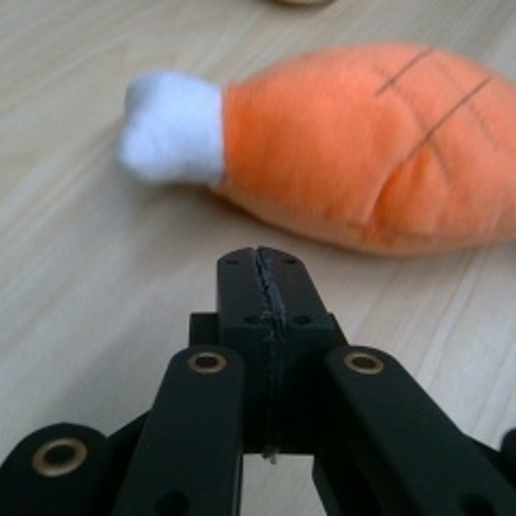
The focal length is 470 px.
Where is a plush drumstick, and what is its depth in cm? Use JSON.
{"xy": [405, 147], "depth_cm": 13.6}
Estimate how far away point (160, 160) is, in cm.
14.1
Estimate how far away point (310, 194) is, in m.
0.144
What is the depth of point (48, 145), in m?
0.183
